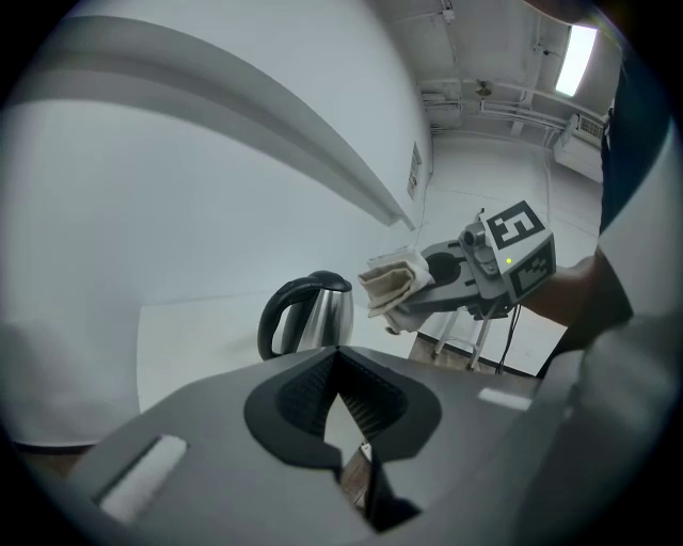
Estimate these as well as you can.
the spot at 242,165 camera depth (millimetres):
426
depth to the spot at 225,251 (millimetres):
480
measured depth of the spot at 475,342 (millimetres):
1622
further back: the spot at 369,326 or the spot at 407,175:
spot at 407,175
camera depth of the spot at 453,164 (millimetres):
1668
